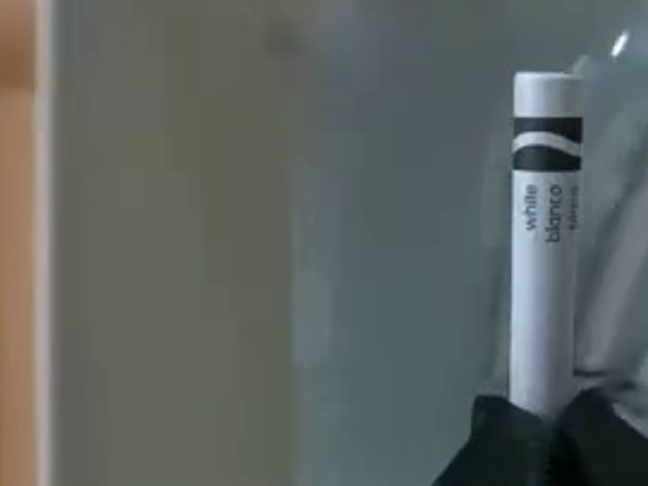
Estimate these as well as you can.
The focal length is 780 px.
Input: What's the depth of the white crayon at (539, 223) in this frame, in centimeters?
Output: about 9.3 cm
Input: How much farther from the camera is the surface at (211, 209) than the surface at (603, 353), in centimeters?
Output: about 3.1 cm
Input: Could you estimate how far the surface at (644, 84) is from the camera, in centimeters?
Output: about 15.9 cm
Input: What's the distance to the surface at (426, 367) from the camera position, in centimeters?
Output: about 16.6 cm
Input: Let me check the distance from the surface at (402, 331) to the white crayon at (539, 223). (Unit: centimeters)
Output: about 7.9 cm
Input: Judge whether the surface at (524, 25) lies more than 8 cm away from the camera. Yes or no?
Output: yes
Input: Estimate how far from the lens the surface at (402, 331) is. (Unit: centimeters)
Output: about 16.8 cm
